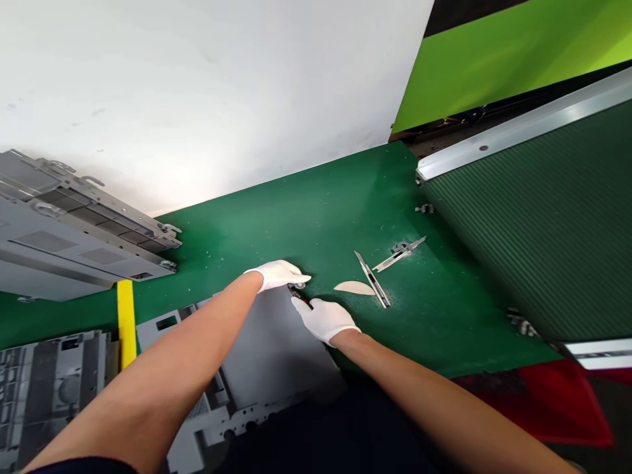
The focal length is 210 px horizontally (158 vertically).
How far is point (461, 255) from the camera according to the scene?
505 mm

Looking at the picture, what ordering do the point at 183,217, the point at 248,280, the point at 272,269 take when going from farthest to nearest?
the point at 183,217 → the point at 272,269 → the point at 248,280

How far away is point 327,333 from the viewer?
37.4 centimetres

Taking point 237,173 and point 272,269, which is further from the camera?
point 237,173

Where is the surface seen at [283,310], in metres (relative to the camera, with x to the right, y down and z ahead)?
(-0.073, 0.214, 0.451)

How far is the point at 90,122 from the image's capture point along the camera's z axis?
1.042 feet

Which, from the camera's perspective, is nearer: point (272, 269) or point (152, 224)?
point (272, 269)

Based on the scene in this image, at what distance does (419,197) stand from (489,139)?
192 millimetres

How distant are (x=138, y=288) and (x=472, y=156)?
3.005 feet

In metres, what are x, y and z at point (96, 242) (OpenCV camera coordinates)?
(-0.454, 0.015, 0.395)

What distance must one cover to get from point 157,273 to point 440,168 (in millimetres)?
747

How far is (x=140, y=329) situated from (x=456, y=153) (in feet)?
2.947

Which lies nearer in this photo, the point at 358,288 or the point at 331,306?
the point at 331,306

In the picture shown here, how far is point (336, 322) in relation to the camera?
38.6 centimetres

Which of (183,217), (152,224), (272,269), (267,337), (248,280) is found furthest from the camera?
(183,217)

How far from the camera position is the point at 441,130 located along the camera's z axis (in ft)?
4.191

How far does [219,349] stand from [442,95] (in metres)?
0.956

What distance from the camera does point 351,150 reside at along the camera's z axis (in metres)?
0.612

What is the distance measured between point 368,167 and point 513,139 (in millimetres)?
295

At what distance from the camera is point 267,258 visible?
0.547 meters

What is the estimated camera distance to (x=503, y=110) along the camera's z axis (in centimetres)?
114.4

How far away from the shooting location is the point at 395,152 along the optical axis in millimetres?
617

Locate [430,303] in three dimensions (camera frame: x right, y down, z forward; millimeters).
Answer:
(247, 192, 477)
